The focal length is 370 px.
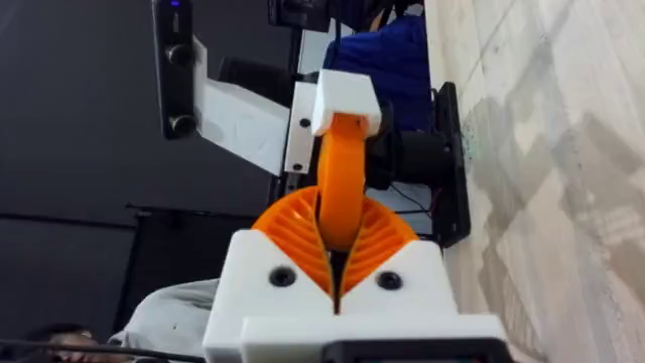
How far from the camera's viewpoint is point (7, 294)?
1288 millimetres

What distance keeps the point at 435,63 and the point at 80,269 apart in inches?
56.69

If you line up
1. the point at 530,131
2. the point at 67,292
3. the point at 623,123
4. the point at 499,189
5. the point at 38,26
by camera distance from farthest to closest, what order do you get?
the point at 38,26 → the point at 67,292 → the point at 499,189 → the point at 530,131 → the point at 623,123

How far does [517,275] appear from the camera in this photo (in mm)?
294

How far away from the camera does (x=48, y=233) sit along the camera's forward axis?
1.375m

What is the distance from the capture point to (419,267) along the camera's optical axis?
0.471ft

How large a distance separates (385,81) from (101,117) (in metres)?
1.181

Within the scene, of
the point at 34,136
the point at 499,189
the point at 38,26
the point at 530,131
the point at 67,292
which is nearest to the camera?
the point at 530,131

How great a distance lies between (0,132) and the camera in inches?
57.01

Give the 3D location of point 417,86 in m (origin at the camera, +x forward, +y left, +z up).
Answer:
(1.403, -0.345, 0.344)

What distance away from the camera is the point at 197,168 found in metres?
1.557

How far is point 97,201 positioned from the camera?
1.444m

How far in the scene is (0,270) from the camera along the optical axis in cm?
130.6

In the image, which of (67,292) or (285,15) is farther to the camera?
(285,15)

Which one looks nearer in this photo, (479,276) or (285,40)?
(479,276)

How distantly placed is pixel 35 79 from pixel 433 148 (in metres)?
1.790

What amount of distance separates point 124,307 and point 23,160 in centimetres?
71.5

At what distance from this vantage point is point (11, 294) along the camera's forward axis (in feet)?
4.234

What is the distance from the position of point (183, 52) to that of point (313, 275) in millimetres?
229

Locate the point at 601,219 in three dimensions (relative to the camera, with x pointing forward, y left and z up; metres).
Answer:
(0.222, -0.165, -0.026)

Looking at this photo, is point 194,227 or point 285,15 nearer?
point 194,227

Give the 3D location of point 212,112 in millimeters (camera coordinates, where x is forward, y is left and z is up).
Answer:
(307, 96, 53)

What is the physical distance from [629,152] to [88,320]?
62.71 inches
